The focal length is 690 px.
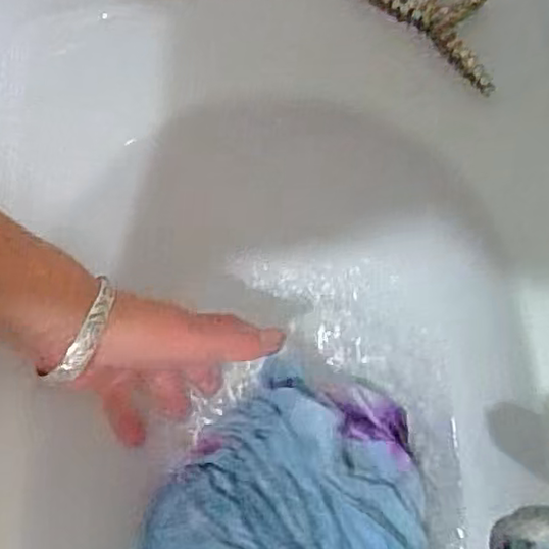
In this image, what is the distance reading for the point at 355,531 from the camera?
1.321 feet

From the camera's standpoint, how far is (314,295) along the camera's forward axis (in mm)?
489

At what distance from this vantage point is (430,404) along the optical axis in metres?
0.465

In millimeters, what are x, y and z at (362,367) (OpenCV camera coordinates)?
(59, 63, 475)

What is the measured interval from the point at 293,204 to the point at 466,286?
124 mm

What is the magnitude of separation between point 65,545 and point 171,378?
0.131 metres

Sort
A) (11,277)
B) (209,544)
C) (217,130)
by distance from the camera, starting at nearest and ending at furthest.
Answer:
(11,277) < (209,544) < (217,130)

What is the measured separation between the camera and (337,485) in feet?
1.341

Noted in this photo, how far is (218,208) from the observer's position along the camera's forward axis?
45.5 centimetres

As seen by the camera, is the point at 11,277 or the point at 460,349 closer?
the point at 11,277

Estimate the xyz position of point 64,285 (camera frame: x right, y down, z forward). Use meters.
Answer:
(-0.104, 0.005, 0.336)

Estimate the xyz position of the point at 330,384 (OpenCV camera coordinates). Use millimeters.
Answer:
(36, 72, 464)

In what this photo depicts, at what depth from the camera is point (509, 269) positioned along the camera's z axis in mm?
450

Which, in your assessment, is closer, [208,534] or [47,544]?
[208,534]

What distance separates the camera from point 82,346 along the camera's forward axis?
33.6cm

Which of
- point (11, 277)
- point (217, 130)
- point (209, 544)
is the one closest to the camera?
point (11, 277)

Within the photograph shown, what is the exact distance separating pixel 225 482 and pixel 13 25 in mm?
304

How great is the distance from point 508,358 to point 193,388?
0.203 metres

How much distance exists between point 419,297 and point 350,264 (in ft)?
0.164

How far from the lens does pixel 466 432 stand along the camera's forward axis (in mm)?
455

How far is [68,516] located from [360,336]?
23.0 centimetres

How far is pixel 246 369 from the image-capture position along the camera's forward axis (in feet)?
1.582
